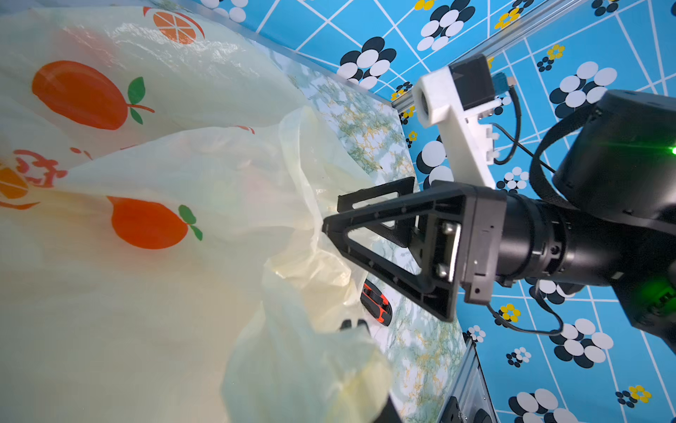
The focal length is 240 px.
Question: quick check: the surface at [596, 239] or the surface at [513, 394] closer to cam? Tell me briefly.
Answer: Looks like the surface at [596, 239].

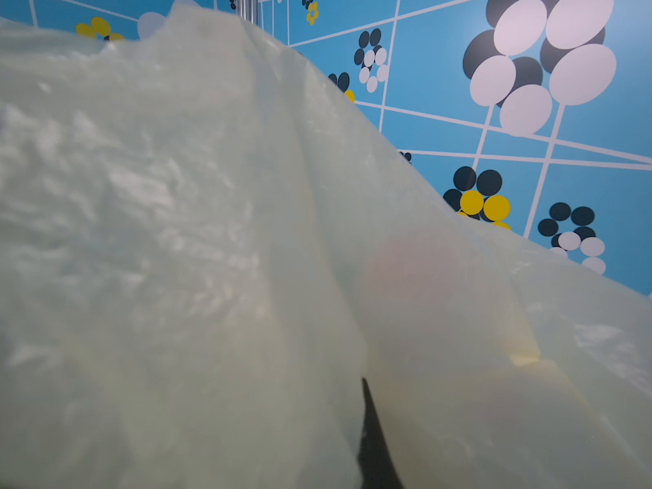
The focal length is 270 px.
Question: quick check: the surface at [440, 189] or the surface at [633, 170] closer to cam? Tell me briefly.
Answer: Looks like the surface at [633, 170].

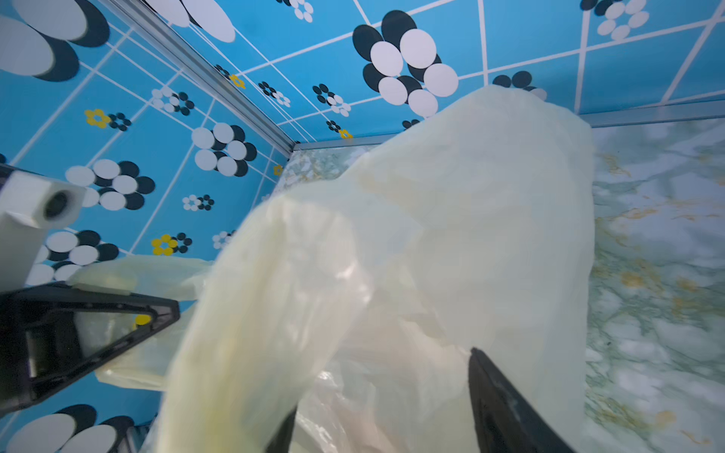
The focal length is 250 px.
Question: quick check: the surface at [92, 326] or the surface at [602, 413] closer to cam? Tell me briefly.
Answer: Looks like the surface at [92, 326].

